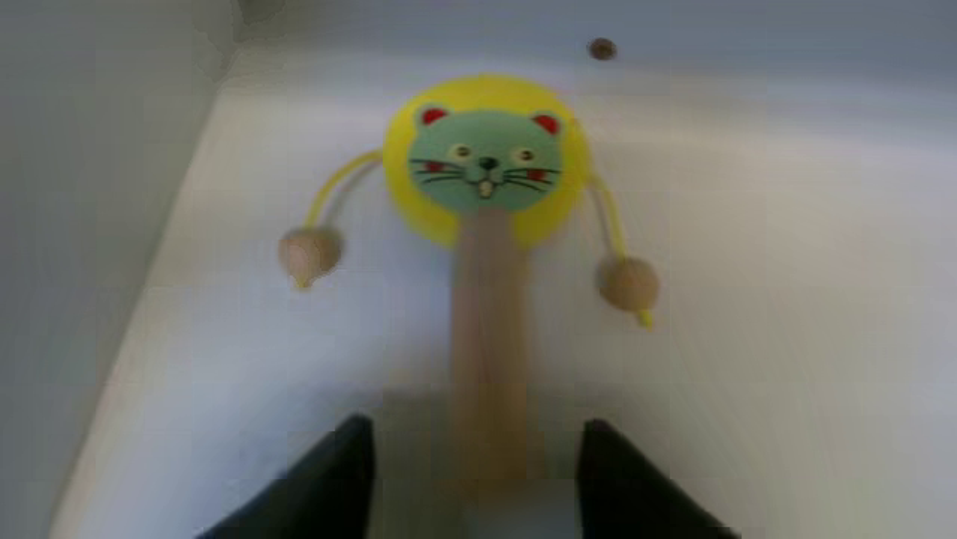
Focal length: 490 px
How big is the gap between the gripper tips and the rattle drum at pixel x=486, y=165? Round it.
6 centimeters.
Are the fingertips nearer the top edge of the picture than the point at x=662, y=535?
Yes.
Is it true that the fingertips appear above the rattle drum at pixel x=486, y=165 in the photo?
No.
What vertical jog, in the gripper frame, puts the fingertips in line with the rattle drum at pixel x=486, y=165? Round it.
4 centimeters up.
